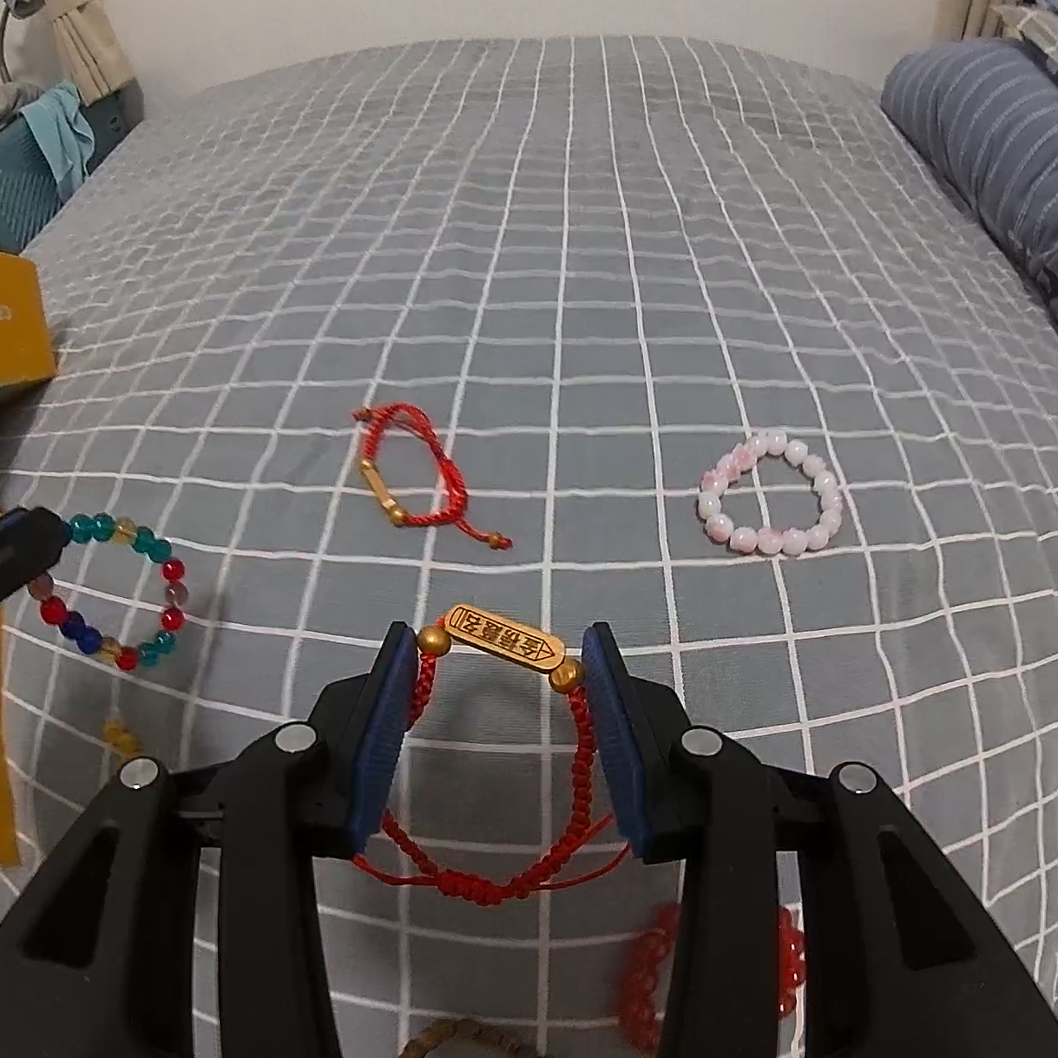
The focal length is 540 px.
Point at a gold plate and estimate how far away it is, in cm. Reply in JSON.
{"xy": [522, 645], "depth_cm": 11.9}
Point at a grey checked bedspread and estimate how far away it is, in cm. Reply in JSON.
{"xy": [614, 257], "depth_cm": 35.1}
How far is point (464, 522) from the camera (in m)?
0.226
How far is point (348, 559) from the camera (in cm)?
22.1
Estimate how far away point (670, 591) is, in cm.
20.4
